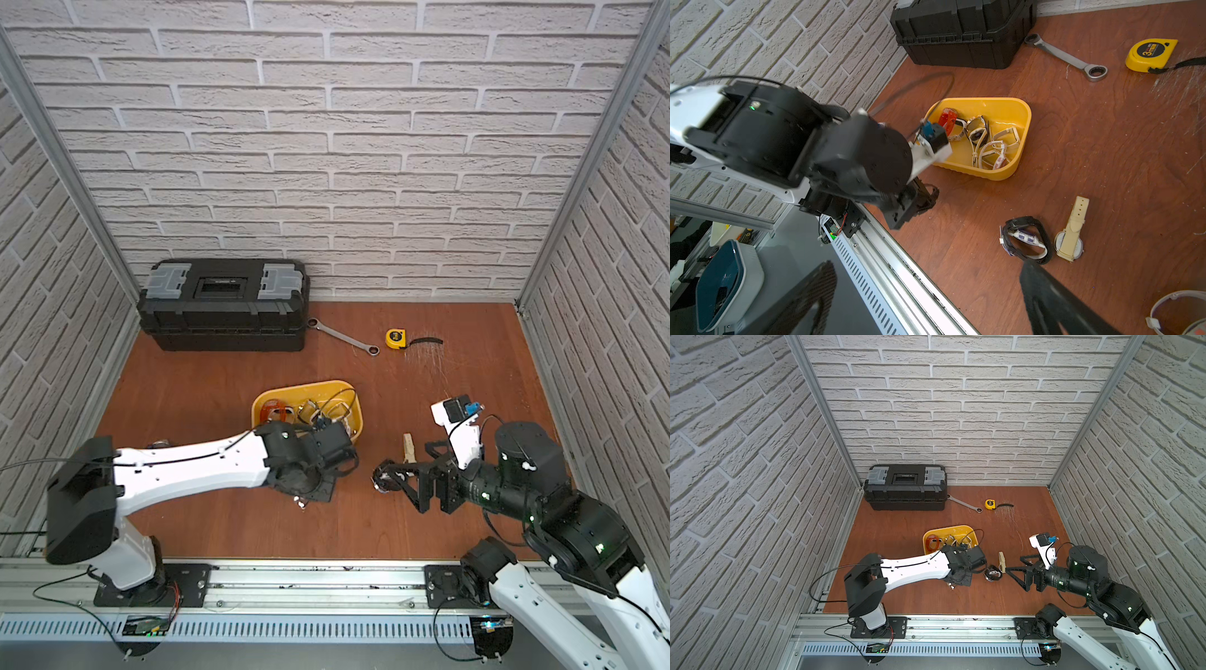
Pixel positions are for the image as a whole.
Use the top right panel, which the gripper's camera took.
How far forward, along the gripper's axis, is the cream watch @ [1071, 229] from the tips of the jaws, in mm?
About 141 millimeters.
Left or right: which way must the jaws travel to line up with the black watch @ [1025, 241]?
Right.
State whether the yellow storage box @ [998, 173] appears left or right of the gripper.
Right.
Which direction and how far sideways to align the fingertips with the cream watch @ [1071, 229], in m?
0.200 meters right.
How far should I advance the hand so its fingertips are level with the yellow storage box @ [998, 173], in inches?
About 9.6 inches.
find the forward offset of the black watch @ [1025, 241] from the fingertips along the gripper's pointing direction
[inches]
About 6.2 inches.
